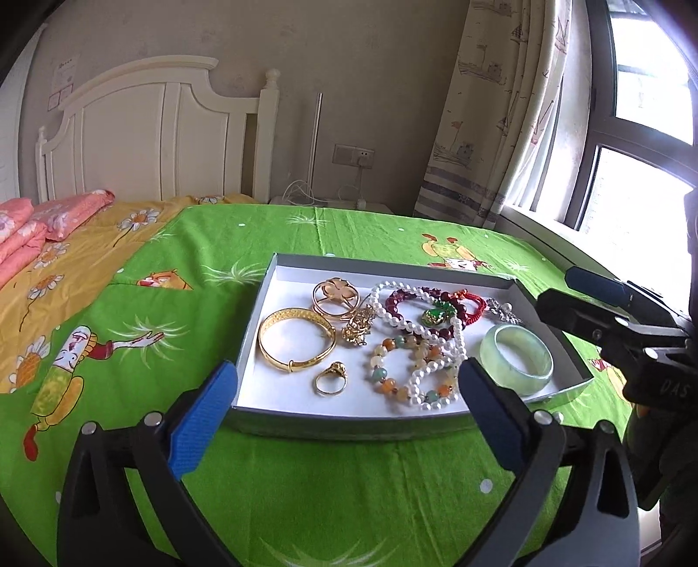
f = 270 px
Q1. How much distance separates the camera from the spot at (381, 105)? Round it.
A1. Roughly 0.96 m

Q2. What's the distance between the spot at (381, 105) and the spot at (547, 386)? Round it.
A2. Roughly 1.17 m

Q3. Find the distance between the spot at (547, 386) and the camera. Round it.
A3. Roughly 0.19 m

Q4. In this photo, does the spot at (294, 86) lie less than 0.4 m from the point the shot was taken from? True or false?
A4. False

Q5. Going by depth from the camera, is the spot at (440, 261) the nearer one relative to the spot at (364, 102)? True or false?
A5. True

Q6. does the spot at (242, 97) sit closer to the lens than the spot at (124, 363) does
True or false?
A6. False

